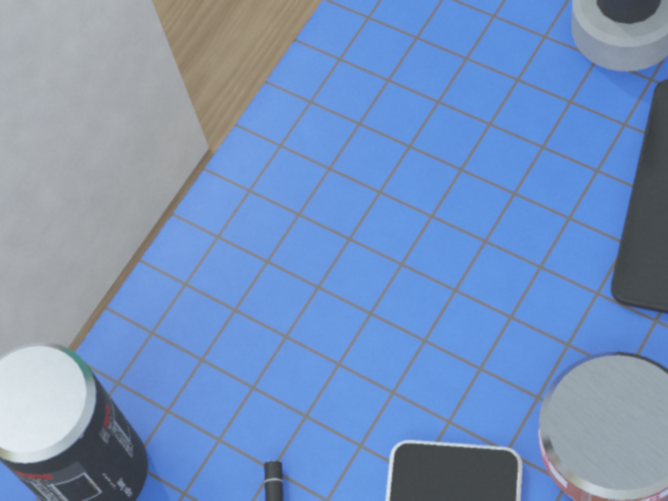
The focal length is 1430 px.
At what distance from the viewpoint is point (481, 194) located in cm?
88.7

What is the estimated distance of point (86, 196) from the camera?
1503 millimetres

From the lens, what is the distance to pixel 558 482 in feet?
2.585

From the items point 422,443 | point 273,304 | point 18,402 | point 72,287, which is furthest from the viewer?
point 72,287

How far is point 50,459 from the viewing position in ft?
2.355

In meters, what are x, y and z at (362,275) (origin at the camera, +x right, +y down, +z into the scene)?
(0.017, 0.015, 0.872)

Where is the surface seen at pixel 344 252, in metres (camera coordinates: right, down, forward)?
(0.006, 0.002, 0.881)

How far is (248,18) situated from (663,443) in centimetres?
113.1

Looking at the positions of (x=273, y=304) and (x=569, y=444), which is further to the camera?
(x=273, y=304)

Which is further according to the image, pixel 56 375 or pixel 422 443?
pixel 422 443

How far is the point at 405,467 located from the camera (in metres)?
0.805

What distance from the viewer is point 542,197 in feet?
2.891

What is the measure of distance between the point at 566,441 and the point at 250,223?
24.8cm

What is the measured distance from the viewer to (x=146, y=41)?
1.475 m

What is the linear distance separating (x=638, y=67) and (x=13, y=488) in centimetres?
46.5

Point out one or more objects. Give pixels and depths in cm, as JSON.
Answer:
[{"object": "can", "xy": [58, 426], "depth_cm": 71.8}]

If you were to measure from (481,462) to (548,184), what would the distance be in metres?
0.187

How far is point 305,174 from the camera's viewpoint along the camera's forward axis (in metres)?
0.909
